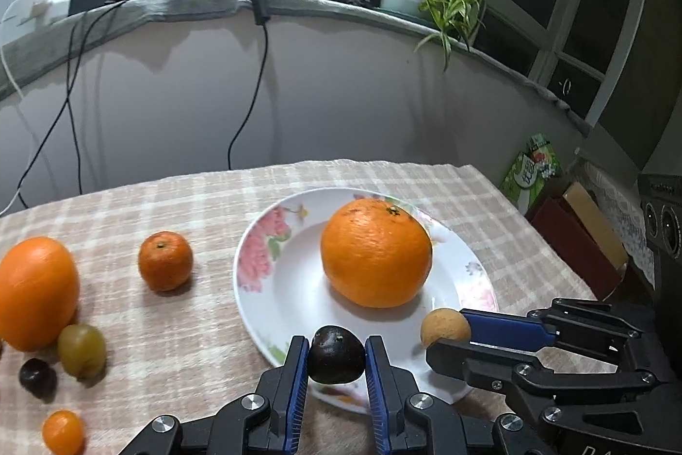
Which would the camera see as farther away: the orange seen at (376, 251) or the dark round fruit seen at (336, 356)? The orange
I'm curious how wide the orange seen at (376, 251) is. 6.9 centimeters
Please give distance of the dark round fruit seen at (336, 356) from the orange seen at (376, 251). 7.2 centimeters
